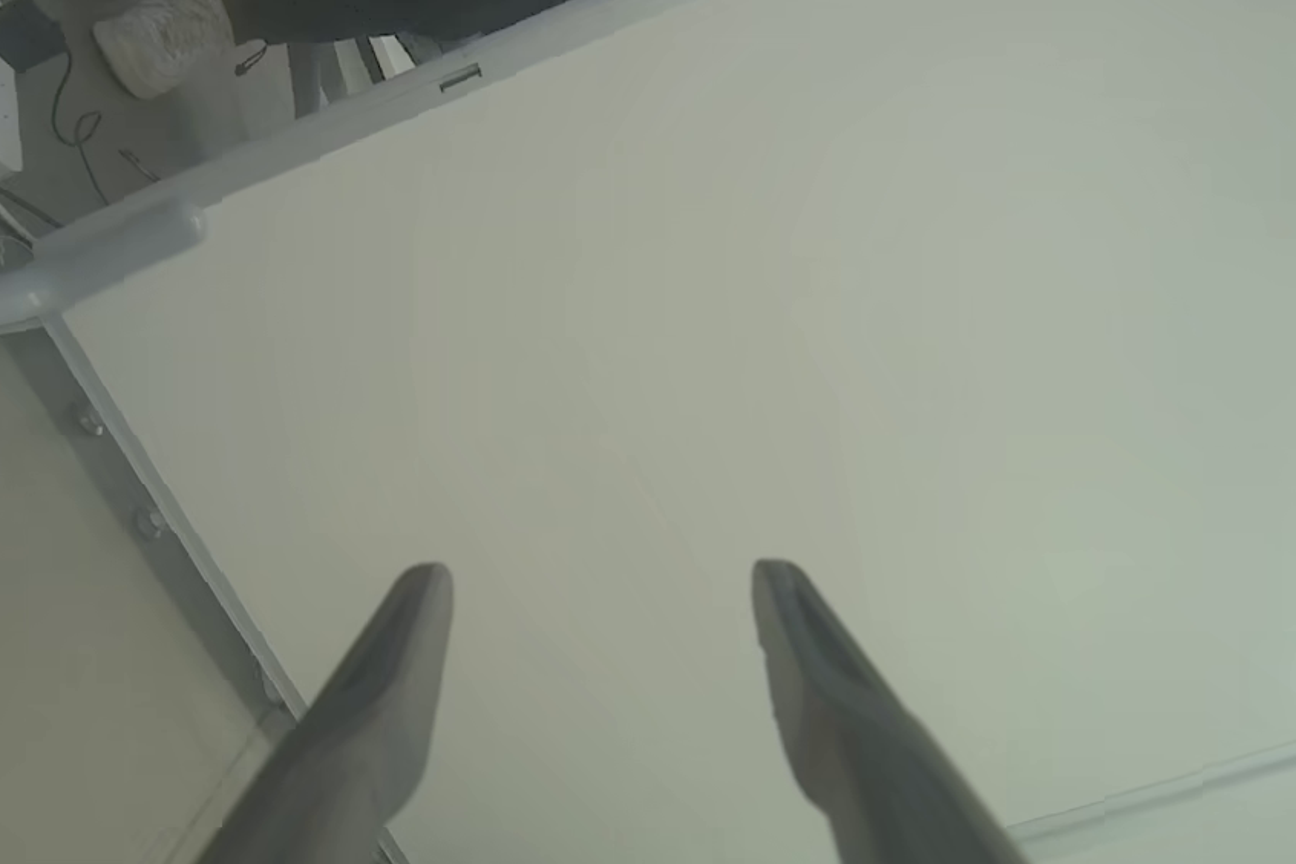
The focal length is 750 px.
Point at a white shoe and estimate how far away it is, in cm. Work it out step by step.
Pixel: (161, 34)
Edge pixels: (150, 3), (182, 78)
Span in pixels = sqrt((182 - 150)**2 + (78 - 3)**2) = 82 px
Actual span ~ 11.7 cm
Distance = focal length * actual span / span in pixels = 750 * 11.7 / 82 = 107.0 cm
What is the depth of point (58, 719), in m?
0.615
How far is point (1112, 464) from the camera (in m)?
0.729
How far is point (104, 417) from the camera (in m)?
0.700
